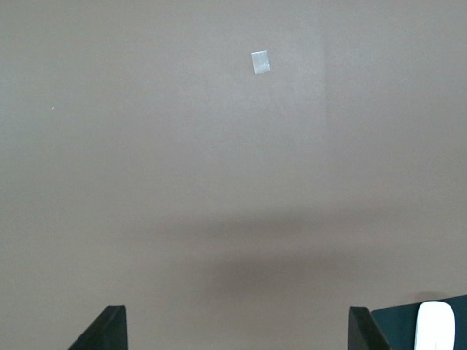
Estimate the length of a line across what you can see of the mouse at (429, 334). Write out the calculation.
True size ~ 5.7 cm
Opposite edges: (416, 333), (454, 336)
Apparent size = sqrt((454 - 416)**2 + (336 - 333)**2) = 38 px
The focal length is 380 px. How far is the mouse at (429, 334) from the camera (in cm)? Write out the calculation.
Depth = focal length * true size / apparent size = 380 * 5.7 / 38 = 57.0 cm
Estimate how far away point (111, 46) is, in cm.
55.1
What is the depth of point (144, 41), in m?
0.55
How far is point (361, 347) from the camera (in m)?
0.13
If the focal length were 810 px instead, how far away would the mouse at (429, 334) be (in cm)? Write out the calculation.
Depth = focal length * true size / apparent size = 810 * 5.7 / 38 = 121.5 cm
